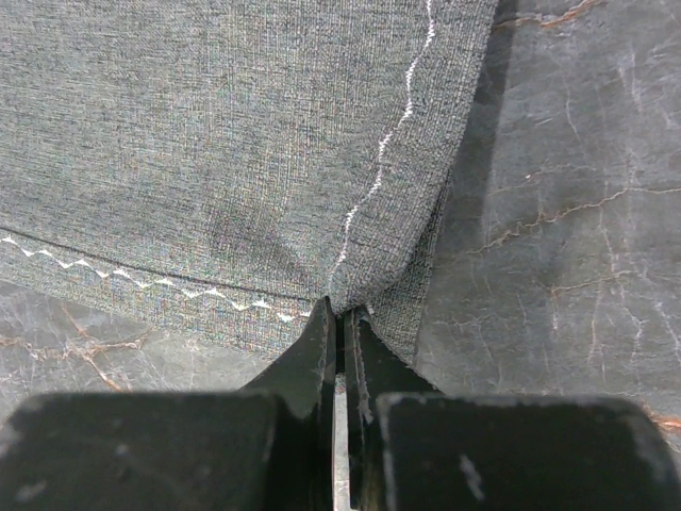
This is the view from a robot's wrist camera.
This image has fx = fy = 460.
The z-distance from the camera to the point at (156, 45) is 17.6 centimetres.
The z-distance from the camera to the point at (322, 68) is 15.6 centimetres.
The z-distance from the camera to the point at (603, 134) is 13.1 centimetres.
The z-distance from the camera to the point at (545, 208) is 14.0 centimetres.
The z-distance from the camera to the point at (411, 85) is 14.6 centimetres.
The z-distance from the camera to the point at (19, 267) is 22.1 centimetres.
